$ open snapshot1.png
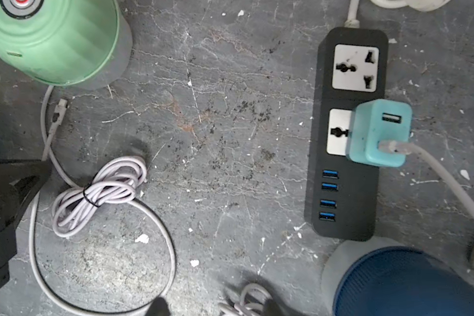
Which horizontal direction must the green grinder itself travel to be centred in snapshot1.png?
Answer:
right
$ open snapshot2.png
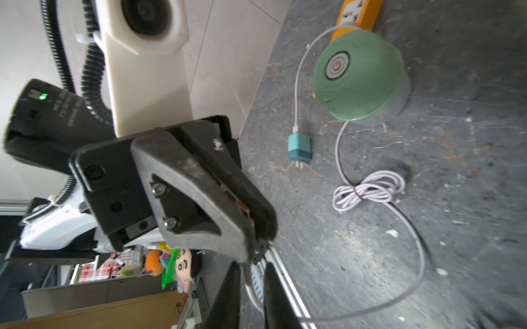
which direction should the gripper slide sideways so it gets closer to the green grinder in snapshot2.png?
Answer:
right
